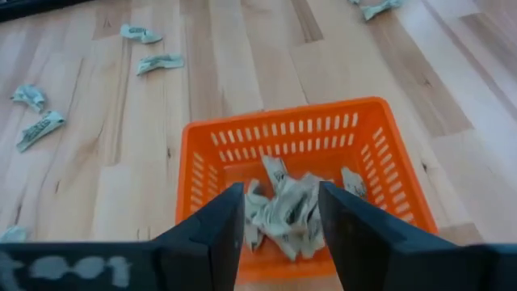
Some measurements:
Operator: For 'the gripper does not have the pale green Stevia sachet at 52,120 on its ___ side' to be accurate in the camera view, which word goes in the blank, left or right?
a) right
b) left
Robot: a) right
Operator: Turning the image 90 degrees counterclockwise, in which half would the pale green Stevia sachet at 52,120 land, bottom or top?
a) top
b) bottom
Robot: b) bottom
